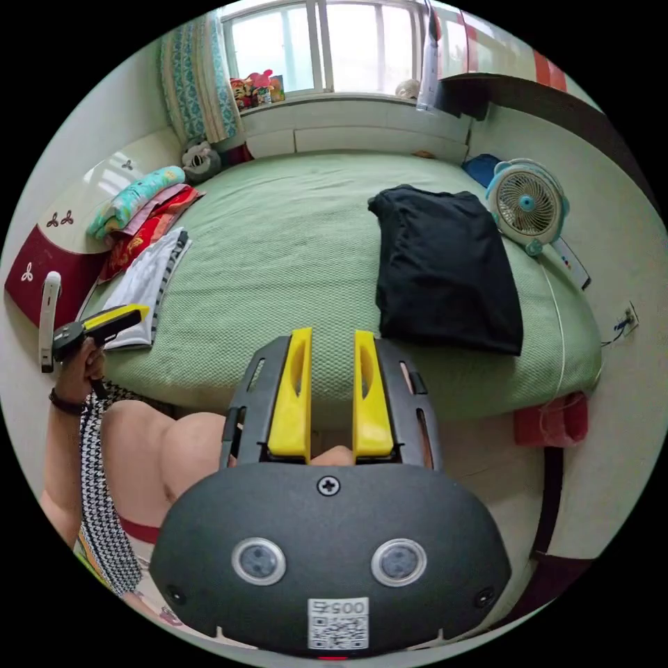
[request] What's the distance from my viewpoint to point [392, 306]? Reply in plain English.
[reply] 26.3 cm, roughly.
[request] Point [415, 273] is how far from the camera? Reply in plain English.
[reply] Close to 25.3 cm.
[request] Who's farther from the camera here, point [346, 497] or point [499, 406]? Reply in plain English.
[reply] That would be point [499, 406].
[request] Distance from camera to point [495, 339]: does it exceed 10 cm?
[reply] Yep.
